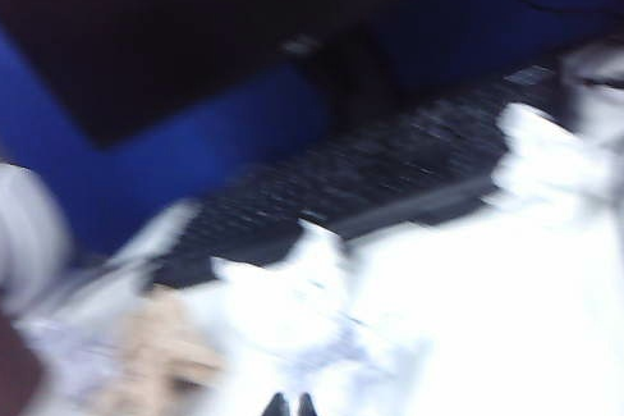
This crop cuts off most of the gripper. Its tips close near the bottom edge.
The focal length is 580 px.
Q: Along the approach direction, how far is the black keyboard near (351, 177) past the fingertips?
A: 14.6 inches
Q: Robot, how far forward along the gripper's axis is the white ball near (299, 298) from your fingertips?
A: 6.8 inches
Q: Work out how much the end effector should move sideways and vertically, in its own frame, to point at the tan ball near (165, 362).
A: left: 4.3 inches / down: 8.5 inches
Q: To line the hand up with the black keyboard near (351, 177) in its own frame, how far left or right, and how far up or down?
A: right: 0.3 inches / down: 7.4 inches
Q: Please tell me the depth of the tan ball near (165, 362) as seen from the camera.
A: 14.7 inches
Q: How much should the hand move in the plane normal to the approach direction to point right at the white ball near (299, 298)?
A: left: 0.8 inches / down: 5.6 inches
